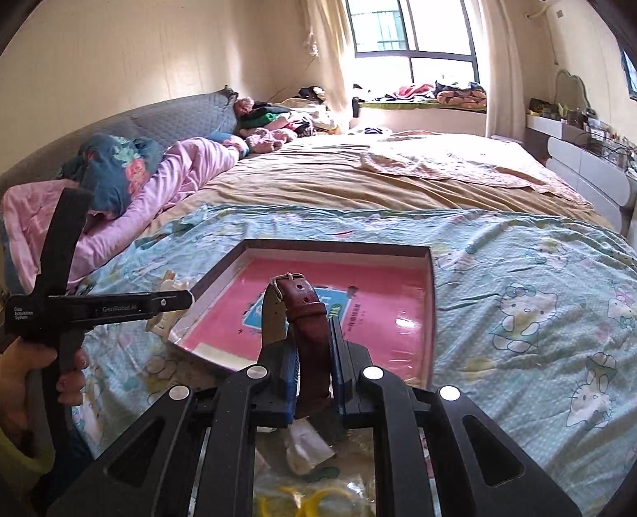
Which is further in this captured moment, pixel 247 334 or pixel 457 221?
pixel 457 221

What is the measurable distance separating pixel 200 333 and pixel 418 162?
78.0 centimetres

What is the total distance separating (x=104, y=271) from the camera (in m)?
0.474

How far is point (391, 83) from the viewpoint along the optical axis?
2.514 meters

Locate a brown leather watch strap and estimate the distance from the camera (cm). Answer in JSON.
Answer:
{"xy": [308, 324], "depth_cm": 9.5}

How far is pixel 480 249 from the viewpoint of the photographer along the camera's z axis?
13.61 inches

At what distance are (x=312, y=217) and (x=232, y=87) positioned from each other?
2.373 metres

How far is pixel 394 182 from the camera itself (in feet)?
2.146

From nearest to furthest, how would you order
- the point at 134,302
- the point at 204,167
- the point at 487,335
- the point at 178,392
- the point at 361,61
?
1. the point at 178,392
2. the point at 134,302
3. the point at 487,335
4. the point at 204,167
5. the point at 361,61

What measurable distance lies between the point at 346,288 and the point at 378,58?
3.456 metres

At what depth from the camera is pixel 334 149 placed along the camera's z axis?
119.9 centimetres

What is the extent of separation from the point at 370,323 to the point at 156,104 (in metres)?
2.033

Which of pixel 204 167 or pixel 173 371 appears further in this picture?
pixel 204 167

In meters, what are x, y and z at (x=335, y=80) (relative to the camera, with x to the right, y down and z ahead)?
(0.185, -1.841, 2.129)

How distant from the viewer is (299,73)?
232.2cm

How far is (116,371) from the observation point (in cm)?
23.1

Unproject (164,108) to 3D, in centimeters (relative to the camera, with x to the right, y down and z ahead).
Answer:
(-111.7, -110.7, 134.6)

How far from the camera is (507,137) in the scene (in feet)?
5.879
